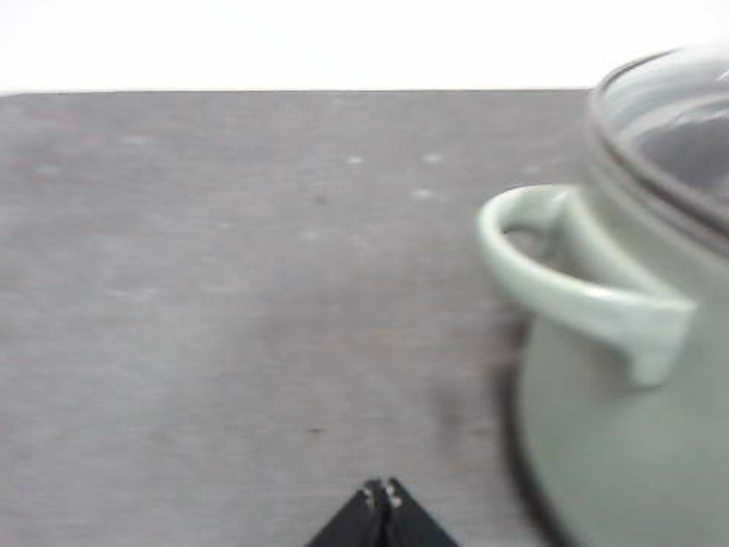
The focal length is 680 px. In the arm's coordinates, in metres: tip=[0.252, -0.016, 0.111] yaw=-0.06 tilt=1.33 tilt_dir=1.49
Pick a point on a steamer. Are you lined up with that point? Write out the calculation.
Steamer: pixel (704, 452)
Spot straight below the gripper: below the image
Offset right in the image ≈ 0.082 m
Offset up in the image ≈ 0.036 m
Image right, in the arm's axes = (cos(yaw), sin(yaw)) = (cos(-0.06), sin(-0.06)) = (0.998, -0.060)
Image up, in the arm's axes = (-sin(yaw), cos(yaw)) = (0.060, 0.998)
Move = offset right × image right + offset up × image up = 0.082 × (0.998, -0.060) + 0.036 × (0.060, 0.998) = (0.084, 0.031) m
Goal = tip + move = (0.252, -0.016) + (0.084, 0.031) = (0.336, 0.015) m
Length of the move = √(0.084² + 0.031²) = 0.090 m
Lined up (within 0.02 m)? 0.090 ≥ 0.02, so no
